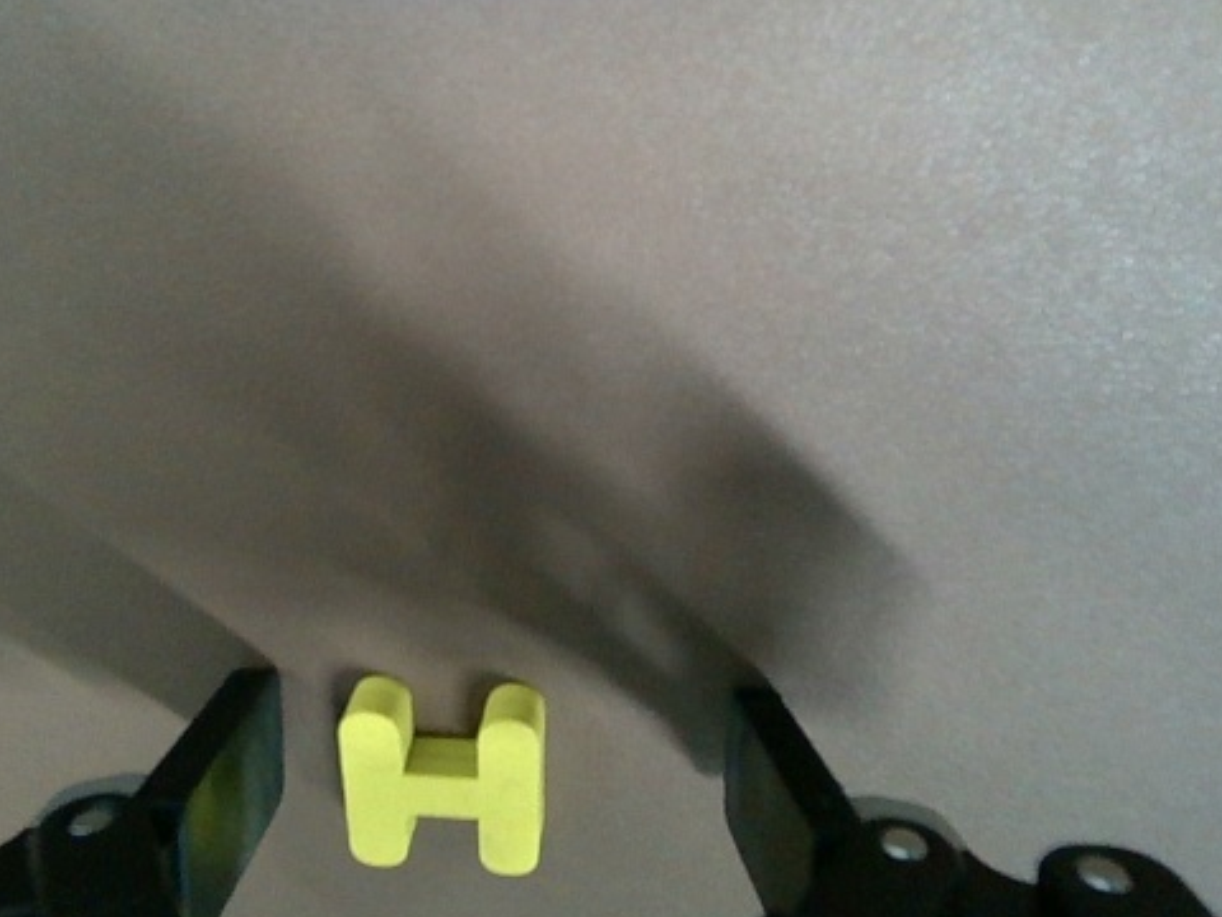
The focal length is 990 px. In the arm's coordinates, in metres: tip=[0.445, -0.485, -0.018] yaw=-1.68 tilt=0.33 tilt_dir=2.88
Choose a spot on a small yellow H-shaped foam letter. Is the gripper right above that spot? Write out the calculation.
Small yellow H-shaped foam letter: at (403, 775)
Going straight down, the gripper lands at: (506, 745)
Error right in the image ≈ -0.012 m
Error up in the image ≈ 0.012 m, ignoring height (the point only appears below the landing spot because of the viewpoint)
Image right, in the arm's axes = (cos(yaw), sin(yaw)) = (cos(-1.68), sin(-1.68)) = (-0.109, -0.994)
Image up, in the arm's axes = (-sin(yaw), cos(yaw)) = (0.994, -0.109)
Move = error right × image right + error up × image up = -0.012 × (-0.109, -0.994) + 0.012 × (0.994, -0.109) = (0.013, 0.011) m
New position = tip + move = (0.445, -0.485) + (0.013, 0.011) = (0.458, -0.474) m
Distance to move = √(0.013² + 0.011²) = 0.017 m
Lined up (within 0.02 m)? 0.017 < 0.02, so yes
